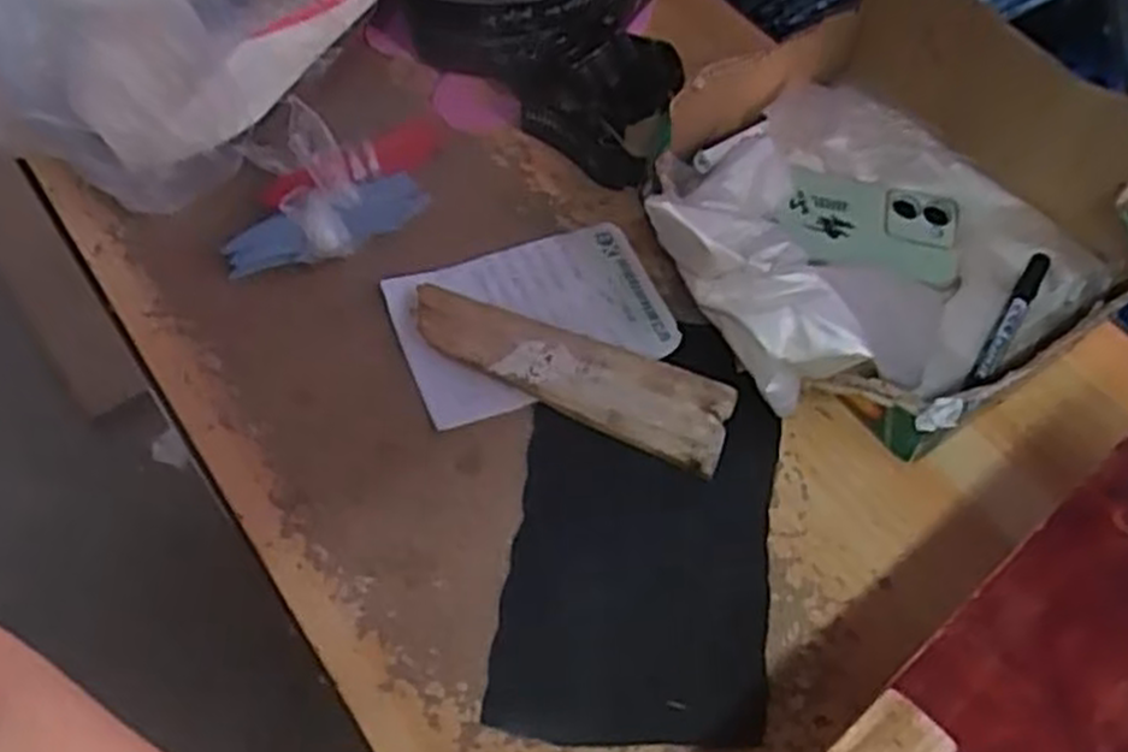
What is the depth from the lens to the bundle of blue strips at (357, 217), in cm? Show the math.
Opposite edges: (228, 263), (426, 193)
True size across the line of sight ≈ 15.1 cm
Size in pixels = √((426 − 228)² + (263 − 193)²) = 210 px
Focal length ≈ 950 px
Depth = focal length × true size / size in pixels = 950 × 15.1 / 210 = 68.3 cm
